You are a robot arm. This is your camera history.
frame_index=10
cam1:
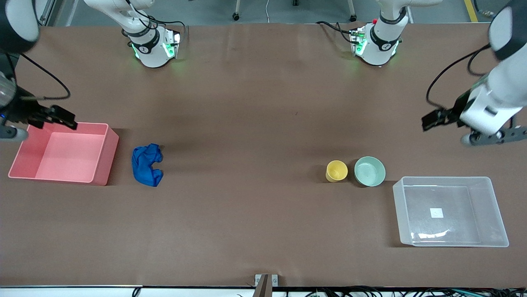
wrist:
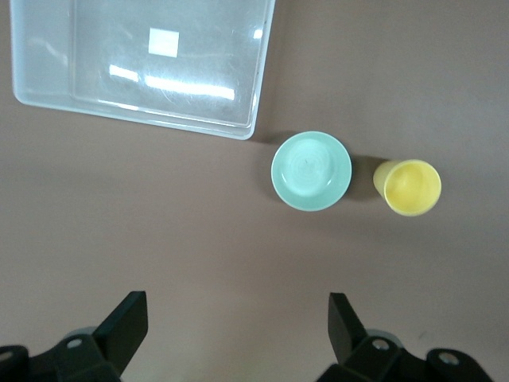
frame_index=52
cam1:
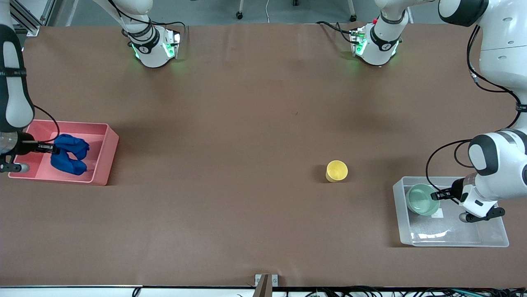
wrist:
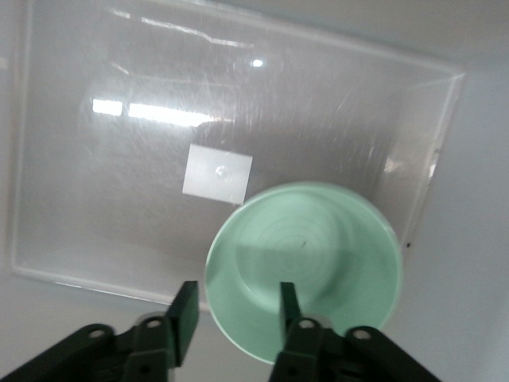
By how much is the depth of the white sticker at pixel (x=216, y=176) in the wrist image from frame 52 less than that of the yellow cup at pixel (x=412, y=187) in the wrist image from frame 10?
24.0 cm.

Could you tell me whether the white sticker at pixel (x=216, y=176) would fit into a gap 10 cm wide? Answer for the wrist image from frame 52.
Yes.

